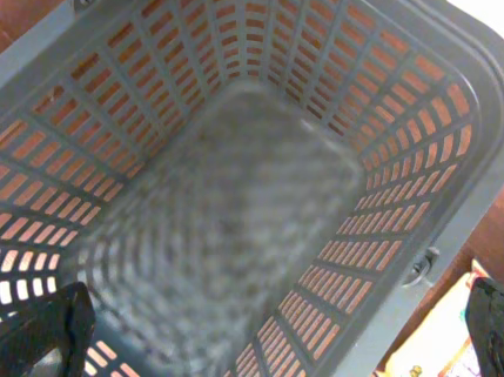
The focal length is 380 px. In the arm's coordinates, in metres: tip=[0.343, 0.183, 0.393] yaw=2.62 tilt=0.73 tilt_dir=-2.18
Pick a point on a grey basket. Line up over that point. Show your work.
Grey basket: at (239, 88)
Spot straight below the gripper: (257, 278)
Error right in the image ~ -0.031 m
Error up in the image ~ 0.241 m
Image right, in the arm's axes = (cos(yaw), sin(yaw)) = (cos(2.62), sin(2.62)) = (-0.867, 0.498)
Image up, in the arm's axes = (-sin(yaw), cos(yaw)) = (-0.498, -0.867)
Move = error right * image right + error up * image up = -0.031 * (-0.867, 0.498) + 0.241 * (-0.498, -0.867) = (-0.093, -0.224) m
Goal = tip + move = (0.343, 0.183) + (-0.093, -0.224) = (0.250, -0.041) m
Distance to move = sqrt((-0.093)**2 + (-0.224)**2) = 0.243 m
Lined up before the move (within 0.02 m)? 0.243 >= 0.02, so no
